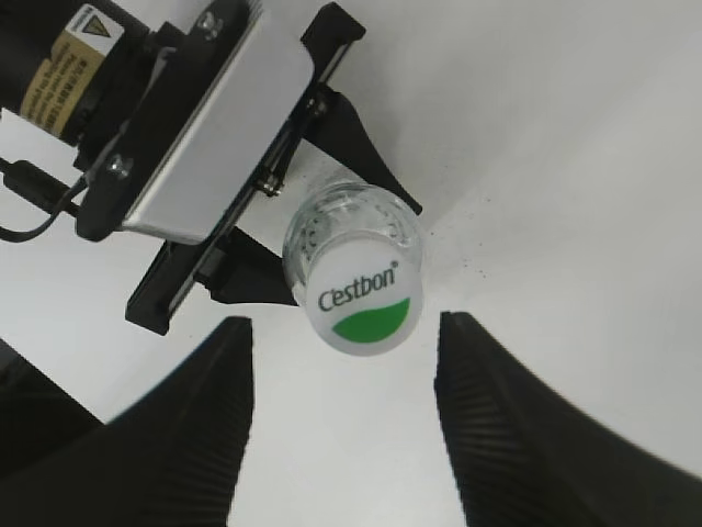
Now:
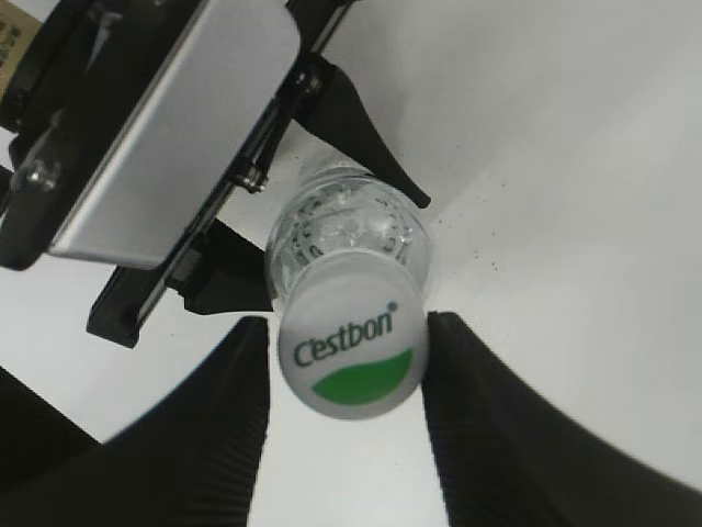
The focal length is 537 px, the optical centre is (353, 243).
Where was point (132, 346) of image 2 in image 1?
[163, 333]
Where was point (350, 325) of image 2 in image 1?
[362, 278]
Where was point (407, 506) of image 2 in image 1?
[407, 502]
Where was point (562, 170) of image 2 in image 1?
[540, 186]
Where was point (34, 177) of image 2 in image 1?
[113, 167]
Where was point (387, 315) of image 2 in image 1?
[390, 270]
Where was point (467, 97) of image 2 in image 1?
[454, 122]
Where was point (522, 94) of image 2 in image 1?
[502, 120]
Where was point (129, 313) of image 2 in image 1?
[162, 305]
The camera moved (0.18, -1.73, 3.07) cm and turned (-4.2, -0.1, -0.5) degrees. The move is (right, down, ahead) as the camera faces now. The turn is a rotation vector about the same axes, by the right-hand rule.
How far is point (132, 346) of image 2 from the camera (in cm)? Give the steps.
Same point in image 1: (163, 333)
Lens distortion: small
Without the rotation = (163, 333) rotated by (4.2, 0.1, 0.5) degrees = (165, 291)
Parallax in y = 291 - 346 = -55 px
Pixels from centre = 291 - 243 = 48 px
Depth = (focal length * move down - pixels from centre * move ahead) / parallax = (537 * (-1.73) - 48 * 3.07) / (-55) = (-929.01 - 147.36) / (-55) = -1076.37 / (-55) = 19.6 cm
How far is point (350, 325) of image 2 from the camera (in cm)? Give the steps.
Same point in image 1: (362, 278)
Lens distortion: small
Without the rotation = (362, 278) rotated by (4.2, 0.1, 0.5) degrees = (363, 239)
Parallax in y = 239 - 325 = -86 px
Pixels from centre = 239 - 243 = -4 px
Depth = (focal length * move down - pixels from centre * move ahead) / parallax = (537 * (-1.73) - (-4) * 3.07) / (-86) = (-929.01 - (-12.28)) / (-86) = -916.73 / (-86) = 10.7 cm
